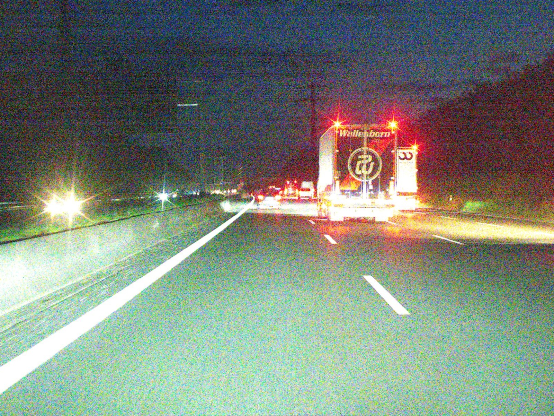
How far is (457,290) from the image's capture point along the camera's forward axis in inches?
720

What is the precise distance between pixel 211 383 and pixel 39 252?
7447 mm

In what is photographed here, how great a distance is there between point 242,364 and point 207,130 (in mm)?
67465

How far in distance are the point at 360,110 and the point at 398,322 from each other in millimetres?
32283

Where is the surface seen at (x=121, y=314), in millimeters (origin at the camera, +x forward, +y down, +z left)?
(14514, 1296, 1906)

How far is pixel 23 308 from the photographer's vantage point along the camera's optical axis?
571 inches

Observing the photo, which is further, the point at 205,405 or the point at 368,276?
the point at 368,276

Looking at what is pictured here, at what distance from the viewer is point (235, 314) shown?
14.5 meters

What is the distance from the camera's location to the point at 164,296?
55.8ft

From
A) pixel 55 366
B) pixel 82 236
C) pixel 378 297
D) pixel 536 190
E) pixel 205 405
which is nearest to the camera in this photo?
pixel 205 405

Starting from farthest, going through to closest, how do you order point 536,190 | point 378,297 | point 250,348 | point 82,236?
point 536,190
point 82,236
point 378,297
point 250,348

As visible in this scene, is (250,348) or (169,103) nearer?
(250,348)

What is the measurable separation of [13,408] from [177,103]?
6978 cm

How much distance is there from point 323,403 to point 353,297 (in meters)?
8.47

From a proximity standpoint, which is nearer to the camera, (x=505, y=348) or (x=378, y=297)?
(x=505, y=348)

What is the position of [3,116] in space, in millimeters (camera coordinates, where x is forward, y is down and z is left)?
(78986, -6018, 18163)

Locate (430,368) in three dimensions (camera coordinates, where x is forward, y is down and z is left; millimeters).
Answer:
(10190, 1368, -1320)

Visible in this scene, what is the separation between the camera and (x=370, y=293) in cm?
1768

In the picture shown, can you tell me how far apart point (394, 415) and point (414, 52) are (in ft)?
126

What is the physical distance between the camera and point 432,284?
19201mm

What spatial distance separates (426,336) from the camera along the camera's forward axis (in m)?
12.5

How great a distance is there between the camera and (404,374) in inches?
390

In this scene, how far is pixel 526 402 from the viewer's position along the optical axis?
8780 millimetres
